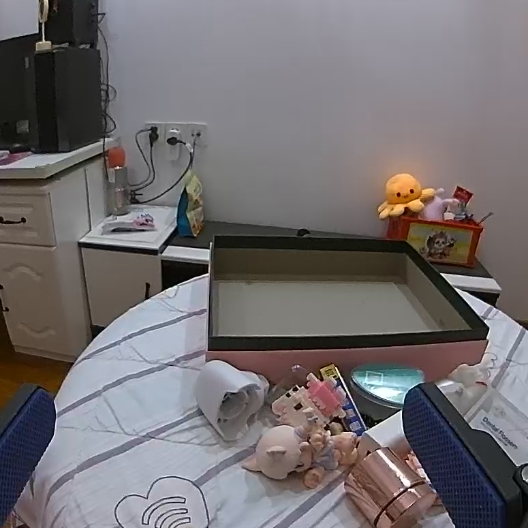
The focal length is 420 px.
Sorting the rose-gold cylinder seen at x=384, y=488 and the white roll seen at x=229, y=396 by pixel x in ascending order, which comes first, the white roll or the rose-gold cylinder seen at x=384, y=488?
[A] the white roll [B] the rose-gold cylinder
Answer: [A] the white roll
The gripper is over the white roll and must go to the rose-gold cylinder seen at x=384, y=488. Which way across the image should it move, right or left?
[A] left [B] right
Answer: [B] right
